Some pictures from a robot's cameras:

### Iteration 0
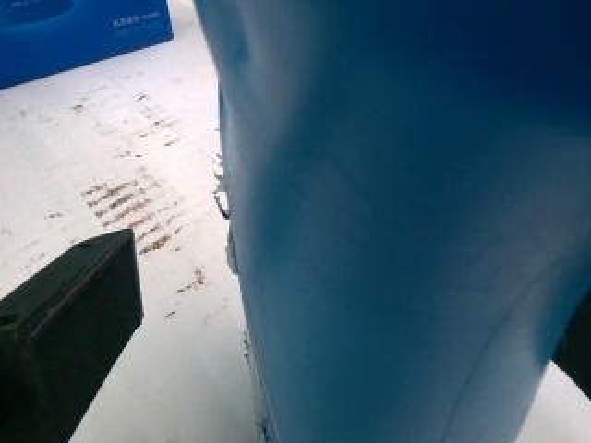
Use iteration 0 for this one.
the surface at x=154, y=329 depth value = 0.168 m

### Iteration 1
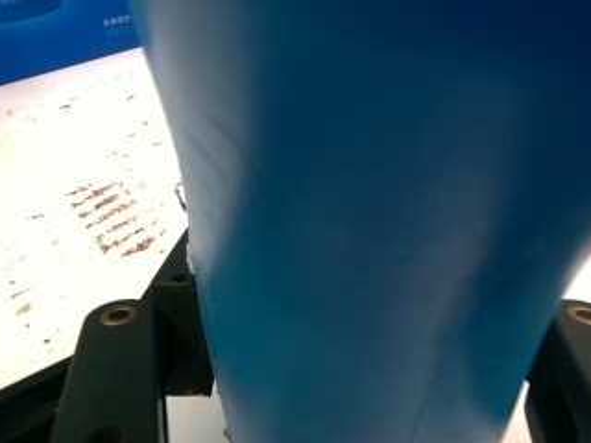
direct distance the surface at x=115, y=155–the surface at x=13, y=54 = 0.174 m
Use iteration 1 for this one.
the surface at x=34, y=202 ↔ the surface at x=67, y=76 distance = 0.182 m
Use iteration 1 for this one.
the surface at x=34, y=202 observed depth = 0.223 m
